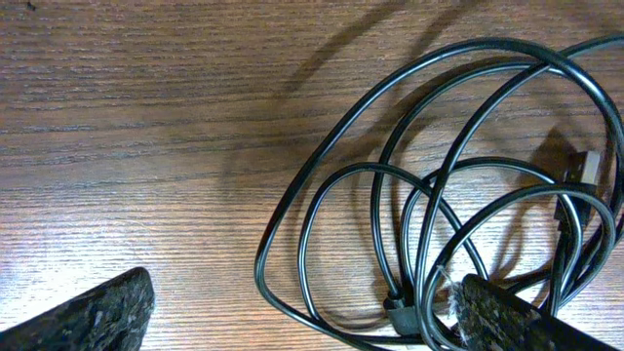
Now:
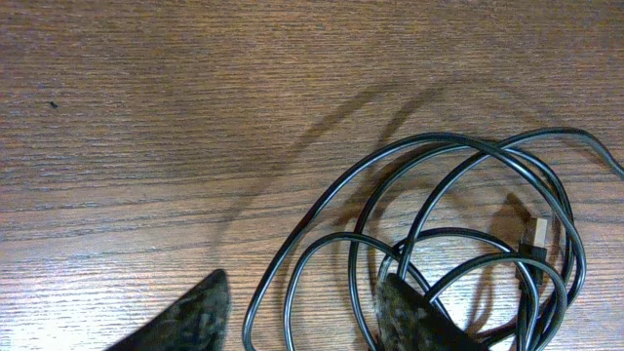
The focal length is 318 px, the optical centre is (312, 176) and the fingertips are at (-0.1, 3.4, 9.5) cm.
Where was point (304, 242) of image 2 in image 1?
[321, 175]
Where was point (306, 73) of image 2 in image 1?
out of view
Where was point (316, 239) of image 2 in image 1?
[334, 171]
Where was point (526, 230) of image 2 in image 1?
[571, 167]
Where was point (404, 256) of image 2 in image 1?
[436, 190]
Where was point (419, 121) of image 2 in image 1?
[458, 35]
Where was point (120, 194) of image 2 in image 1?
[116, 116]
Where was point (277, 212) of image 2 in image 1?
[292, 140]
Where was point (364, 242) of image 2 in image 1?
[390, 174]
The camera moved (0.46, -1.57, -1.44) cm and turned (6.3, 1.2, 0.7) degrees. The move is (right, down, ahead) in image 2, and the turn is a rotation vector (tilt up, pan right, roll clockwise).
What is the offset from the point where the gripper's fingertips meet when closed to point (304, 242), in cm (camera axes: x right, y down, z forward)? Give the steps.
Match in image 1: (321, 175)
Lens distortion: small
With the camera's turn undone = (321, 175) rotated by (-6.3, -1.2, -0.7) degrees = (315, 210)
Shift in y = 210 − 242 = -32 px
Pixels from centre = 210 − 176 = 34 px
Depth = (focal length × move down − pixels from centre × move ahead) ÷ shift = (318 × (-1.57) − 34 × (-1.44)) ÷ (-32) = (-499.26 − (-48.96)) ÷ (-32) = -450.3 ÷ (-32) = 14.1 cm
Right of the camera = (x − centre x) × depth ÷ focal length = (304 − 312) × 14.1 ÷ 318 = -0.4 cm
Down from the camera = (y − centre y) × depth ÷ focal length = (242 − 176) × 14.1 ÷ 318 = 2.9 cm
From the fingertips = (right, down, depth) − fingertips = (-0.4, 2.9, 14.1) − (-0.1, 3.4, 9.5) = (-0.3, -0.5, 4.6) cm
Between the fingers? no
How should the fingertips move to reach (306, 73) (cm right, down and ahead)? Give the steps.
Match in image 1: out of view, so can't triangulate
Estimated depth ≈ 12.9 cm
Right of the camera = (x − centre x) × depth ÷ focal length = (306 − 312) × 12.9 ÷ 318 = -0.2 cm
Down from the camera = (y − centre y) × depth ÷ focal length = (73 − 176) × 12.9 ÷ 318 = -4.2 cm
From the fingertips = (right, down, depth) − fingertips = (-0.2, -4.2, 12.9) − (-0.1, 3.4, 9.5) = (-0.1, -7.6, 3.4) cm
Between the fingers? no
